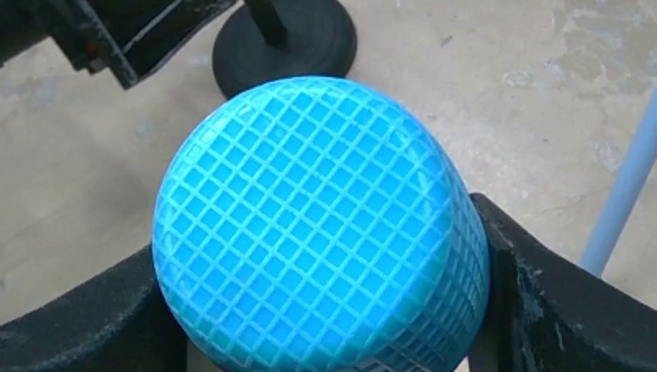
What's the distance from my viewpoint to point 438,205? 8.3 cm
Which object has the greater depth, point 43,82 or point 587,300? Point 43,82
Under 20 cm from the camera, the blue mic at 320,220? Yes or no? Yes
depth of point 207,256 8.6 cm
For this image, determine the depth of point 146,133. 53.3 cm
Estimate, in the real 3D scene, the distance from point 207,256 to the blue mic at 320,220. 1.4 cm
